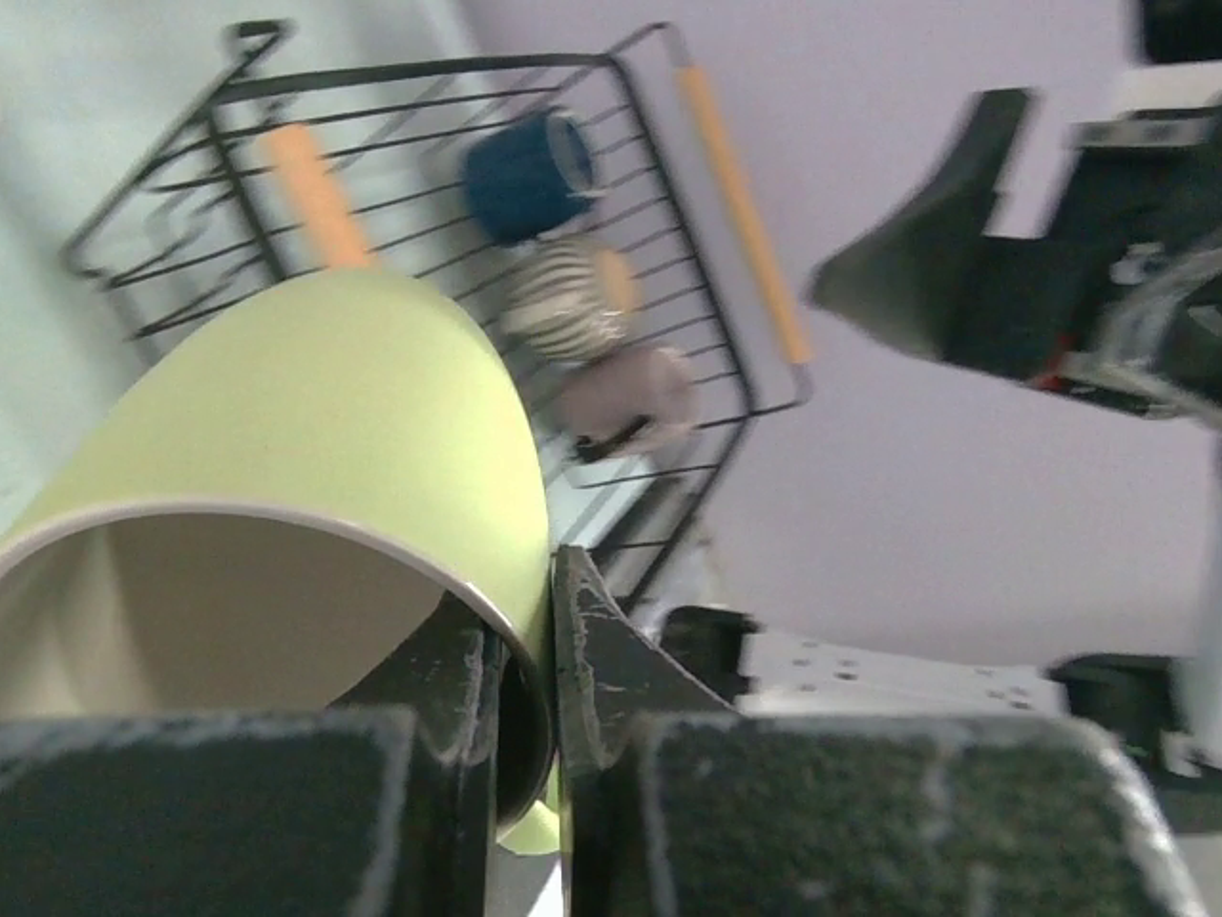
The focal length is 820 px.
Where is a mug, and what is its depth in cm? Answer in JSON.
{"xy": [531, 190], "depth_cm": 62.1}
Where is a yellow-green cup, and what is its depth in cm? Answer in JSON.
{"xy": [294, 491], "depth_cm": 9.0}
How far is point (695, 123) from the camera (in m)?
0.637
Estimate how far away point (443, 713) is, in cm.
7.3
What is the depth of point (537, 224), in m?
0.643
